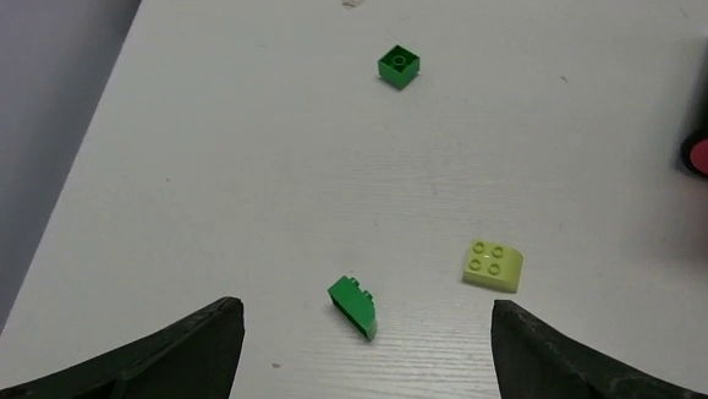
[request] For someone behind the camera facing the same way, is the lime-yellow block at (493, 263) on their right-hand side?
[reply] Yes
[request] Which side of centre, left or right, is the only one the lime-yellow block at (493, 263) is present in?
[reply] Right
